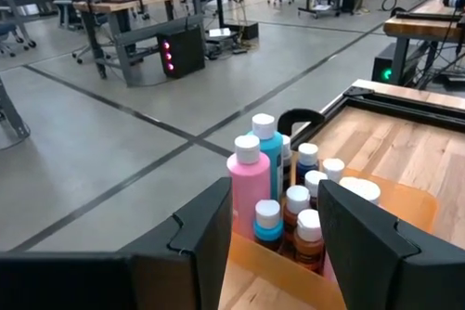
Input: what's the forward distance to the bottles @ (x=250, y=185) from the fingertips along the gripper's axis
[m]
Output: Roughly 0.197 m.
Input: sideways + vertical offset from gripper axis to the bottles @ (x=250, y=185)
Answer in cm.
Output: It's 1.0 cm to the left and 9.7 cm down in the gripper's frame.
